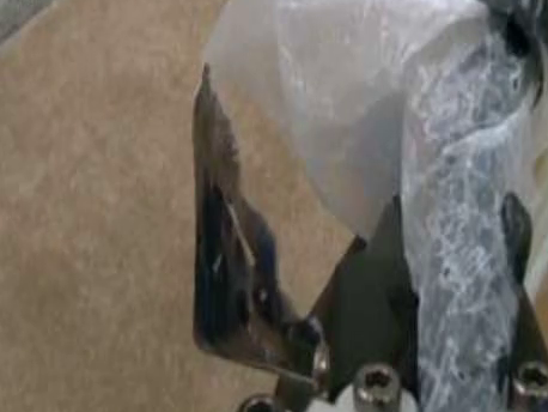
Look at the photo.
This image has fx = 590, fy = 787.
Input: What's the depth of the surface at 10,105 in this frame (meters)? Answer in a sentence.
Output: From the lens, the surface at 10,105 is about 0.523 meters away.
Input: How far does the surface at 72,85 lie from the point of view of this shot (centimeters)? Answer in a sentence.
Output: From the lens, the surface at 72,85 is about 53.9 centimeters away.
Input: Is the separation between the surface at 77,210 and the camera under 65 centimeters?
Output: yes
